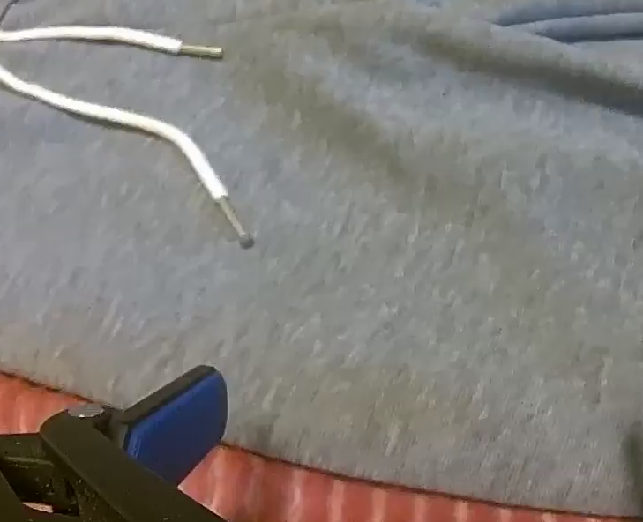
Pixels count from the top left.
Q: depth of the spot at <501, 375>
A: Maybe 20.0 cm.
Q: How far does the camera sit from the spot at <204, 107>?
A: About 30.6 cm from the camera.
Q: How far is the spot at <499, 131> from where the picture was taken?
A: Roughly 26.4 cm from the viewpoint.
